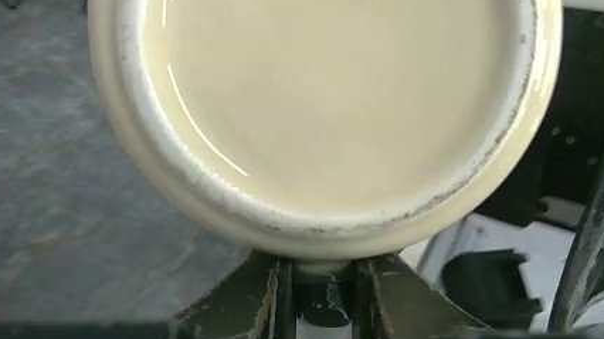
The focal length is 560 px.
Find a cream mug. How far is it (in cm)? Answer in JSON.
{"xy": [328, 4], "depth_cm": 9.1}
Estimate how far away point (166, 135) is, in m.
0.092
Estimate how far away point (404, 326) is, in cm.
7.6
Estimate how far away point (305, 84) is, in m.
0.093
